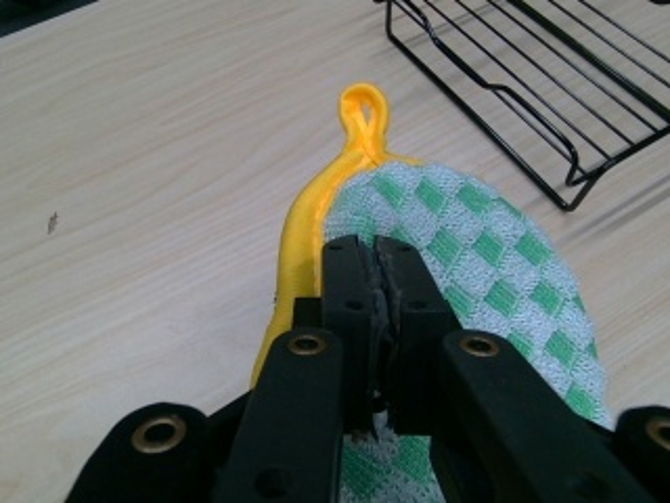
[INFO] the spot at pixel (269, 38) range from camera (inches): 14.4
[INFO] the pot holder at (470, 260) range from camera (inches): 5.6
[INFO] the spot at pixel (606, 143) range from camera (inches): 11.7
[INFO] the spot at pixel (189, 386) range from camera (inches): 9.4
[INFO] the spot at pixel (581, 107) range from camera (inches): 12.3
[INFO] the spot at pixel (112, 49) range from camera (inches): 14.6
